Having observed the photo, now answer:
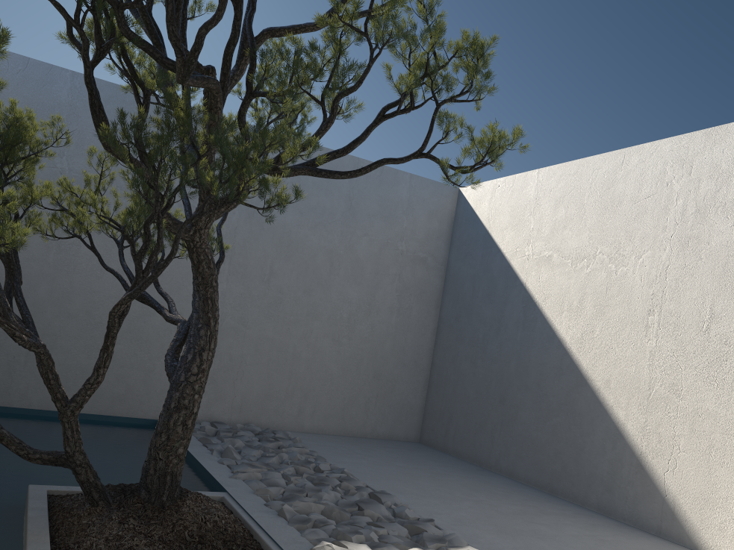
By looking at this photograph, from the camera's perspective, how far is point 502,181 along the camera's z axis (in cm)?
651

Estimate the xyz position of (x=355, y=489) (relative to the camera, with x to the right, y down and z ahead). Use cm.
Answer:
(-7, 138, 415)

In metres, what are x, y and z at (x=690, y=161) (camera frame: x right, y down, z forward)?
(2.23, -0.78, 4.62)

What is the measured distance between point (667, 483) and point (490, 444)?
1.85 metres

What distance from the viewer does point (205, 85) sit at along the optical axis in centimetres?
248

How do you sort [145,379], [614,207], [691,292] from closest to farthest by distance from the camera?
[691,292] → [614,207] → [145,379]

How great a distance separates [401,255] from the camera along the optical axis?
684 cm

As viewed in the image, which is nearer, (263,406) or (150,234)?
(150,234)

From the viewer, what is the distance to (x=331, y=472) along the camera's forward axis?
455 centimetres

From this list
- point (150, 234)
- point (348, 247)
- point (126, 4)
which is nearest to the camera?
point (126, 4)

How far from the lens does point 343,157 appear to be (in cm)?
657

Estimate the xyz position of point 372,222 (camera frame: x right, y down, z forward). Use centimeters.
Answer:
(5, -52, 669)

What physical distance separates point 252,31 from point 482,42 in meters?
0.88

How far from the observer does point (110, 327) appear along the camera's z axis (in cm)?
263

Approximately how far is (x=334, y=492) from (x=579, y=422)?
7.04 ft

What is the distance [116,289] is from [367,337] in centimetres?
243

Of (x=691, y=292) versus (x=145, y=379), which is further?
(x=145, y=379)

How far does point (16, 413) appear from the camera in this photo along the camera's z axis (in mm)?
5221

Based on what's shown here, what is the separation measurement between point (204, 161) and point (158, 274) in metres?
0.48

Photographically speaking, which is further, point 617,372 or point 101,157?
point 617,372

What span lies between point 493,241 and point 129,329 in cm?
344

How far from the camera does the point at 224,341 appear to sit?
19.7ft

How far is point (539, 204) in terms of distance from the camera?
19.5ft
